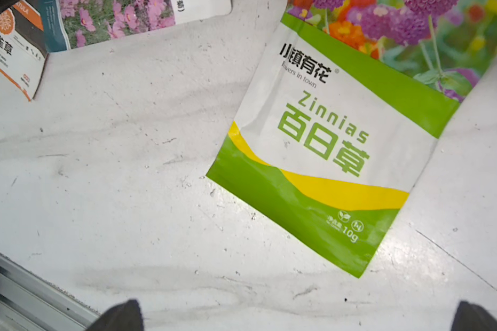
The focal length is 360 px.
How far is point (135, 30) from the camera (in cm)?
27.0
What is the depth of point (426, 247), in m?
0.215
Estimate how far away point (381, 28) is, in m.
0.200
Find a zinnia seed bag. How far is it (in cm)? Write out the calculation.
Pixel: (396, 21)
Opposite edges: (265, 50), (441, 132)
Size in pixels = sqrt((441 - 265)^2 + (132 - 50)^2) = 194 px
Real size: about 11.6 cm
Depth = focal length * real size / size in pixels = 360 * 11.6 / 194 = 21.5 cm
